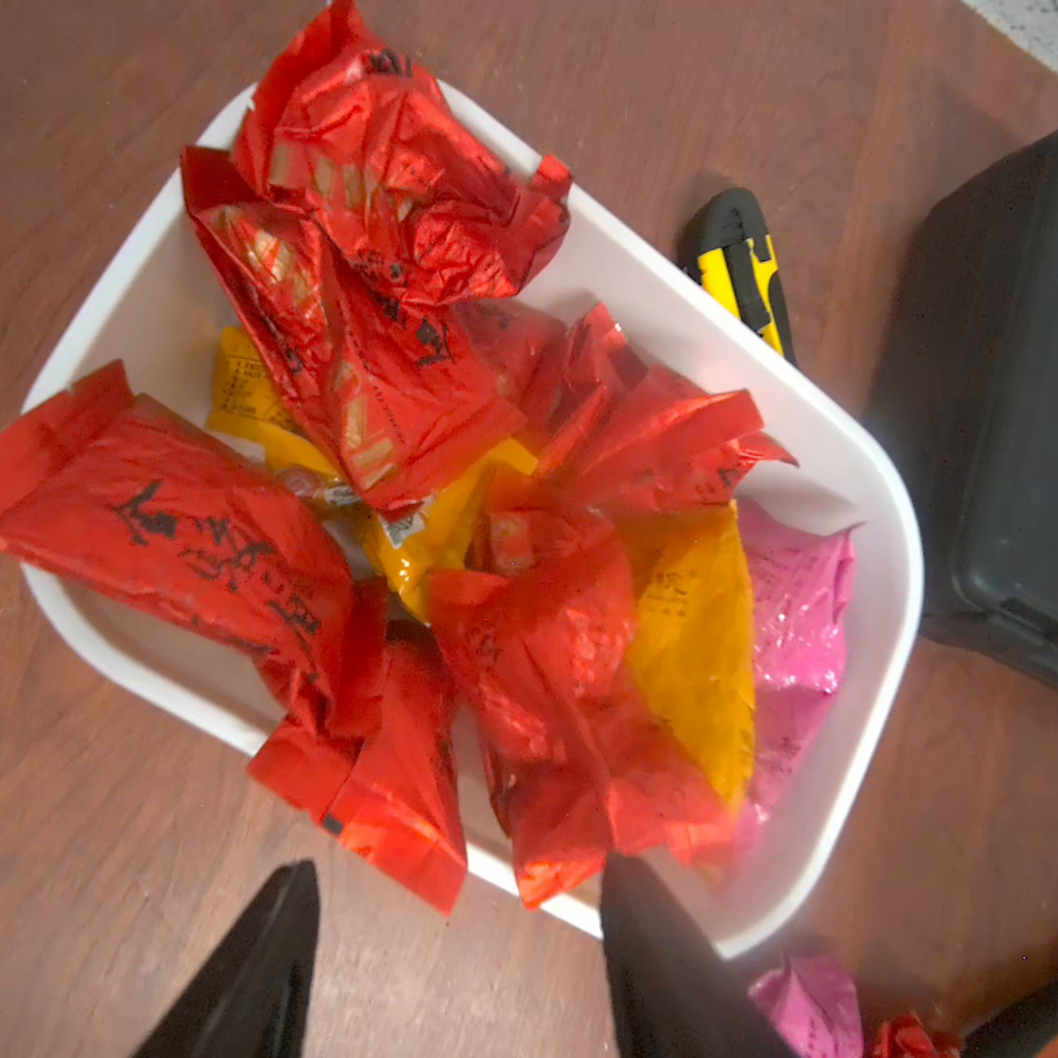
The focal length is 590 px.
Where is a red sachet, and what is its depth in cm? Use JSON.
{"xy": [357, 148], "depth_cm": 14.0}
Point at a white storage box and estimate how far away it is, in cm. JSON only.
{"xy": [152, 317], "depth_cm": 15.1}
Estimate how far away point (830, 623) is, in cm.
19.7
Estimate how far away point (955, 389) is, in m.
0.233
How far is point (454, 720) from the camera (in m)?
0.165
